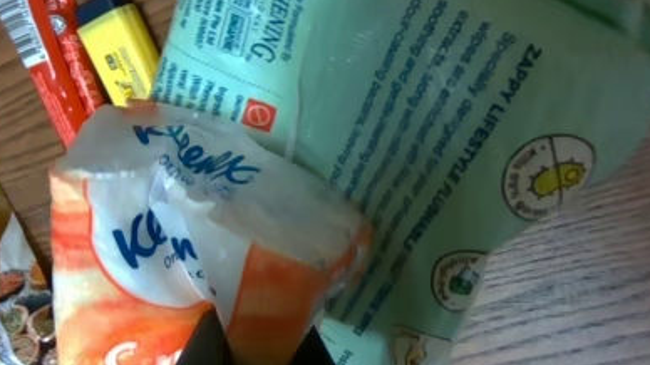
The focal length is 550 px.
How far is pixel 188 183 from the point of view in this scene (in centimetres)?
8.0

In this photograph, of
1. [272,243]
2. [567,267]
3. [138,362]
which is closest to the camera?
[272,243]

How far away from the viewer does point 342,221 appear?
83 mm

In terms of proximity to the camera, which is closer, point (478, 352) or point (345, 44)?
point (345, 44)

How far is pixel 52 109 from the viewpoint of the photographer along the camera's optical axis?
214mm

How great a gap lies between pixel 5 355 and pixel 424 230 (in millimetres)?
243

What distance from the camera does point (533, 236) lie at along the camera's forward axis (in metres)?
0.198

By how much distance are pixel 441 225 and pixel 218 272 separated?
0.109 ft

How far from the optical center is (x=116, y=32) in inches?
7.63

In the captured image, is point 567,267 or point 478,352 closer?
point 567,267

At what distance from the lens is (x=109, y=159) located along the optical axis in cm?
8.6

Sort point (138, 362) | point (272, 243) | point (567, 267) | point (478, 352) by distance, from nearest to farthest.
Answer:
point (272, 243)
point (138, 362)
point (567, 267)
point (478, 352)

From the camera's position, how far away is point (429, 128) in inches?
3.10

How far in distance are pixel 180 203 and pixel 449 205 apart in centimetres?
3.9

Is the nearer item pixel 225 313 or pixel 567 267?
pixel 225 313

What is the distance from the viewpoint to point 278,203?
3.18 inches

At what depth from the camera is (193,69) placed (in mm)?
88

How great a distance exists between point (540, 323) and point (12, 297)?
0.230 m

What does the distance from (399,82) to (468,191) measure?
1.8 centimetres

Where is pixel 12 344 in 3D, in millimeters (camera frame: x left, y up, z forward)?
(147, -76, 245)

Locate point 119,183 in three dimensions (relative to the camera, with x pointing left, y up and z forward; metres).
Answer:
(0.033, 0.000, 0.084)

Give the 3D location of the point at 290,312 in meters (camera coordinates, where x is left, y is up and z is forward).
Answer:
(0.005, -0.018, 0.077)

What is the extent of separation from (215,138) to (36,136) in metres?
0.191
